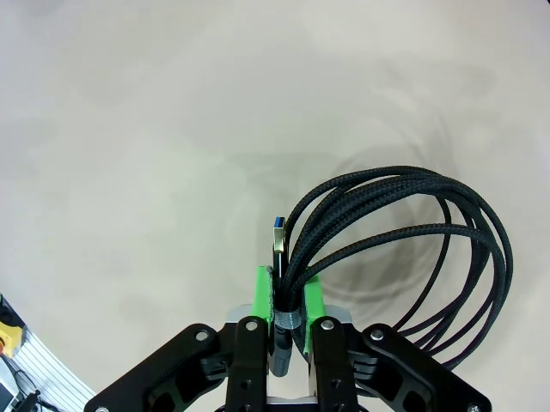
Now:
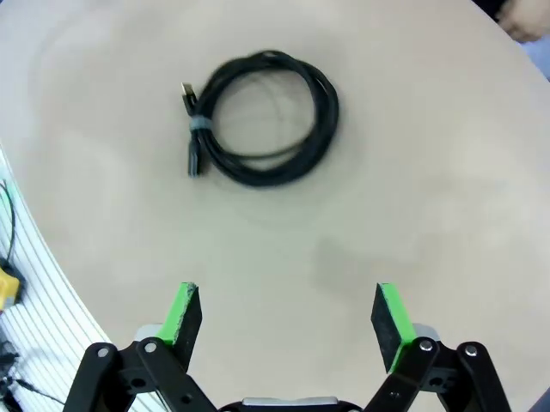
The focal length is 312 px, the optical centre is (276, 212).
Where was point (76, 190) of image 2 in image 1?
[80, 323]
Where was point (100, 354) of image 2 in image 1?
on the gripper
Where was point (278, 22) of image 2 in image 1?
[366, 112]
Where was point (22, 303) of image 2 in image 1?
[29, 341]
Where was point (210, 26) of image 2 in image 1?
[244, 99]
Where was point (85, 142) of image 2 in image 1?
[72, 269]
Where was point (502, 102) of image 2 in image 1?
out of view
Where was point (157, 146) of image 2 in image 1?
[182, 299]
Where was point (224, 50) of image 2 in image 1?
[273, 158]
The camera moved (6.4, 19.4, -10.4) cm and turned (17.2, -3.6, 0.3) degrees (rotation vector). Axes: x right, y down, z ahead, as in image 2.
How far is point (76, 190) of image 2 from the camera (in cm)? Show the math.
Match in image 1: (80, 323)
Lens distortion: too large to triangulate
Depth ≈ 30.7 cm
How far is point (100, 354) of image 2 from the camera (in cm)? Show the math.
Match in image 1: it moves with the camera, so can't triangulate
Depth ≈ 8.3 cm
